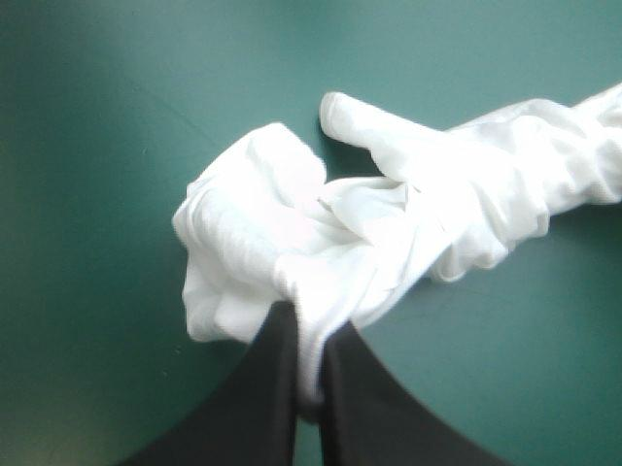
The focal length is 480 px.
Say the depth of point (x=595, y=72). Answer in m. 0.375 meters
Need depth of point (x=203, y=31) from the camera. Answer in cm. 35.4 centimeters
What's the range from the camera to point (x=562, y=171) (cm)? 26.7 centimeters
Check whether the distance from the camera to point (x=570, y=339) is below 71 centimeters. yes
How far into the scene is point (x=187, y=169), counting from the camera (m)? 0.320 meters
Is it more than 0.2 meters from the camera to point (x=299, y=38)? yes
